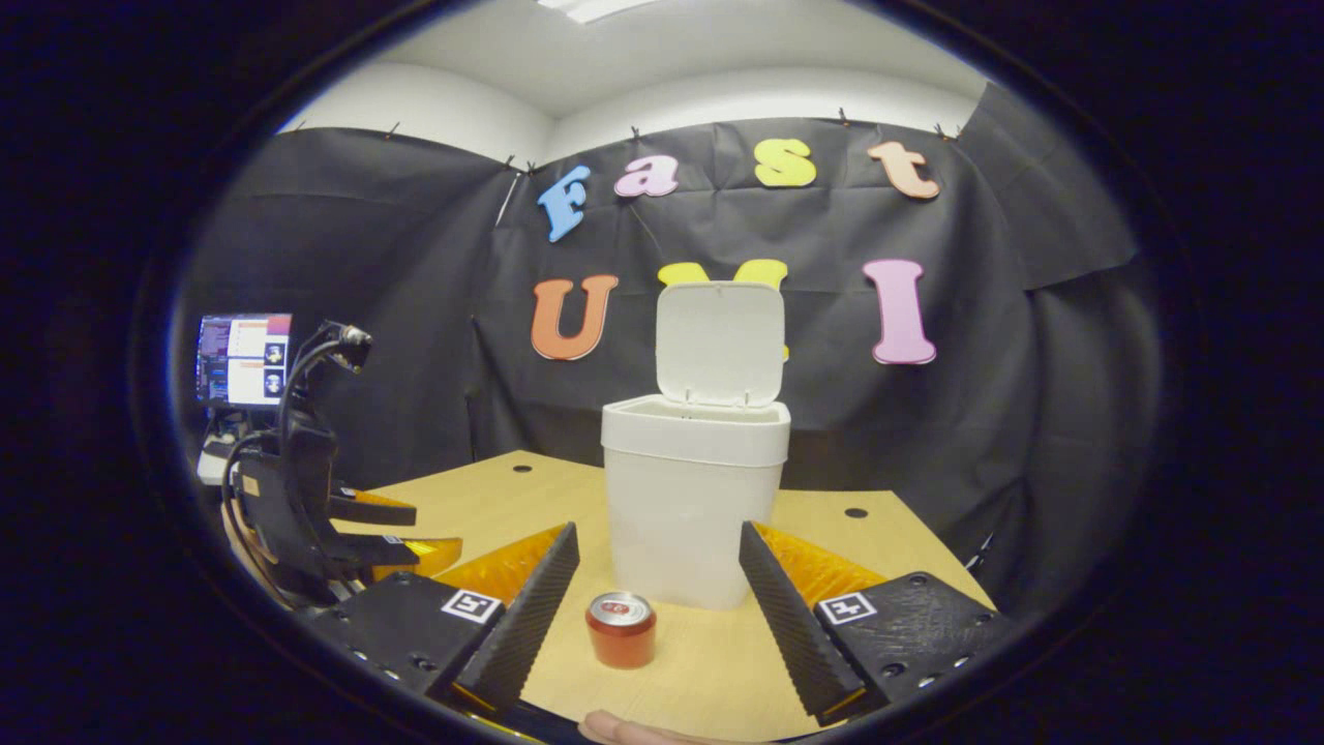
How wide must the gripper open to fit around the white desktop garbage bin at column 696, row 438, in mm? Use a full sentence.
The white desktop garbage bin at column 696, row 438 has a width of 178 millimetres.
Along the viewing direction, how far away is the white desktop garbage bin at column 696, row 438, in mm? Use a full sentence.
The distance between the camera and the white desktop garbage bin at column 696, row 438 comes out to 293 millimetres.
